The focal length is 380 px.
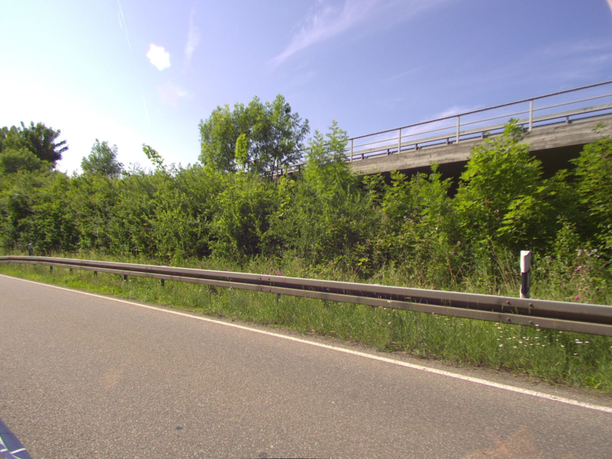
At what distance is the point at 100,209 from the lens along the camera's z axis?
56.7 ft

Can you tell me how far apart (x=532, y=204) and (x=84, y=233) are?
17579mm

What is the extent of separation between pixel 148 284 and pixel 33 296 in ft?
9.50

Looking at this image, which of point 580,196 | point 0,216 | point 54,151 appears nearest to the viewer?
point 580,196

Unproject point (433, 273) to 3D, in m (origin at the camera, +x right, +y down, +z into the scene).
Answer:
(2.85, 0.96, 8.70)

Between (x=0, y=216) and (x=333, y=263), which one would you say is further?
(x=0, y=216)

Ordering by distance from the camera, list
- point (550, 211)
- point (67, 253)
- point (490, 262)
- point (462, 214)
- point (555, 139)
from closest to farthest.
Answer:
point (490, 262)
point (550, 211)
point (462, 214)
point (555, 139)
point (67, 253)

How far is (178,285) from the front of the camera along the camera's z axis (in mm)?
9343

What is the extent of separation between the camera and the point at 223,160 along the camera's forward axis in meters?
18.1

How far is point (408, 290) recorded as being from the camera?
301 inches

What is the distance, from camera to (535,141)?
1278cm

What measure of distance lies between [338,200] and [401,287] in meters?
3.54

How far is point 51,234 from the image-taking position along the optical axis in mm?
19523

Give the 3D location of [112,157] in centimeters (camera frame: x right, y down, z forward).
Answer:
(-1397, -503, 2692)

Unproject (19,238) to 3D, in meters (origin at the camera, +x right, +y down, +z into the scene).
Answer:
(-16.93, 0.55, 21.85)

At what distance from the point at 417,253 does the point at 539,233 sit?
2.59 m

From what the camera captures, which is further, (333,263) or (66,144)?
(66,144)

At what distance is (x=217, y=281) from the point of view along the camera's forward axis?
301 inches

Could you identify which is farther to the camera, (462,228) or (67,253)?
(67,253)

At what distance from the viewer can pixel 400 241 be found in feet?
29.4

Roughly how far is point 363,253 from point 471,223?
248 cm

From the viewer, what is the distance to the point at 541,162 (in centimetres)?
898

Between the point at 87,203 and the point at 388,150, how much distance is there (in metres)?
14.3
